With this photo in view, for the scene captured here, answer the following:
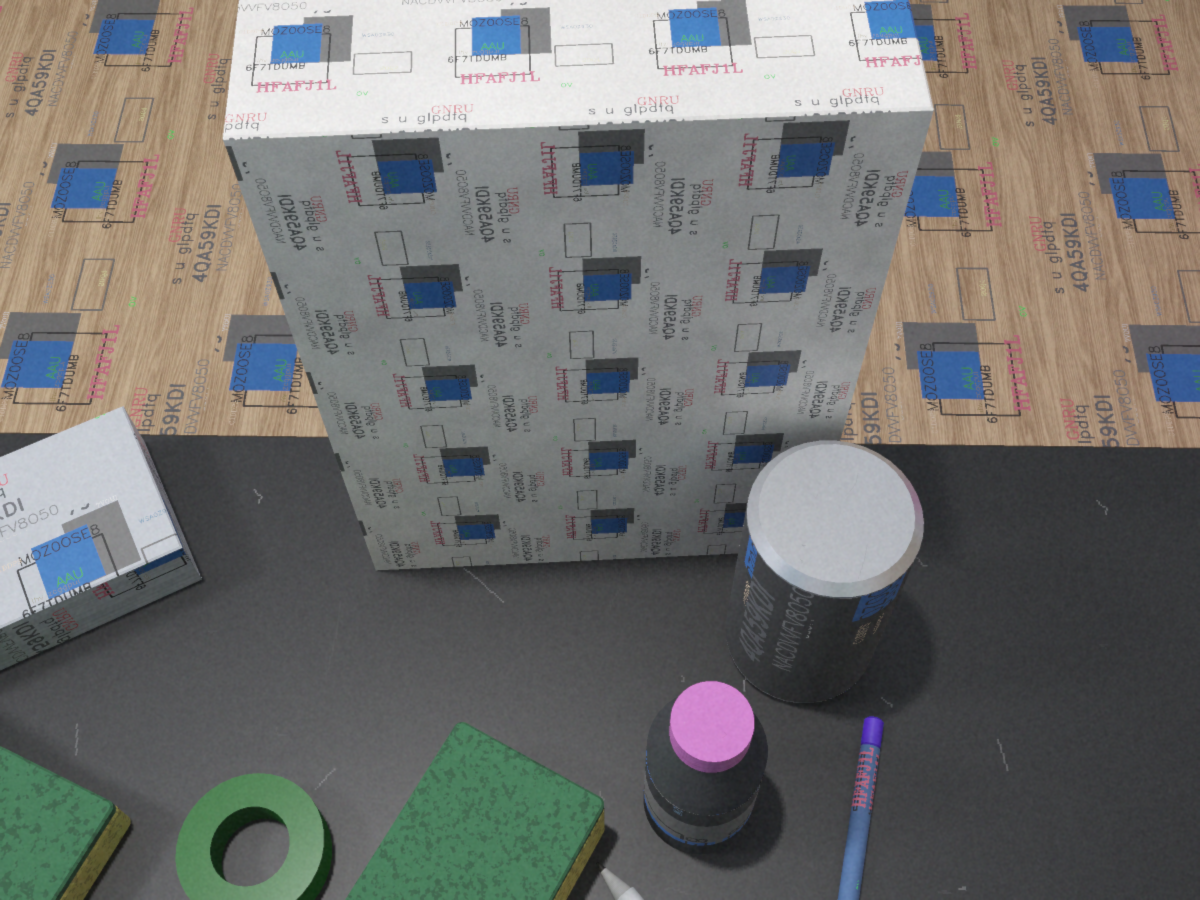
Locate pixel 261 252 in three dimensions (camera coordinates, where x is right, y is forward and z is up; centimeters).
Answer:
(-43.2, 176.7, 25.2)

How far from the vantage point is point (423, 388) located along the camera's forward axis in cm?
50.6

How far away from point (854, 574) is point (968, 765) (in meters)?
0.142

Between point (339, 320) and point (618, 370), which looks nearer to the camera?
point (339, 320)

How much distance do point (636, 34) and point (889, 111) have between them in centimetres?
7.7

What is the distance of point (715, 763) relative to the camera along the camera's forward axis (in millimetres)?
491

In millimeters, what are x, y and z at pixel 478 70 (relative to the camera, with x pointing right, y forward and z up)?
(-35, 400, 110)

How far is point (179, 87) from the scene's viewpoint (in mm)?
1910

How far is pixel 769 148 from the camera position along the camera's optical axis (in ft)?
1.320

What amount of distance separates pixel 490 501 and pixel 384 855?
149mm

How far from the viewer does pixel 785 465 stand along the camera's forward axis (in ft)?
1.723

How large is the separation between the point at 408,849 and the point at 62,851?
0.460 feet

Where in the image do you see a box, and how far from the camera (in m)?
[574,252], 0.440 m

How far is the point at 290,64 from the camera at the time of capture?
40.2 cm

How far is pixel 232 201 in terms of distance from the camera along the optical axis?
180.9cm

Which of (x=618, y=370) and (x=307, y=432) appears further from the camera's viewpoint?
(x=307, y=432)

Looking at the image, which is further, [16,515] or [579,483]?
[16,515]

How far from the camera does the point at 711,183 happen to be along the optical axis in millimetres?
415
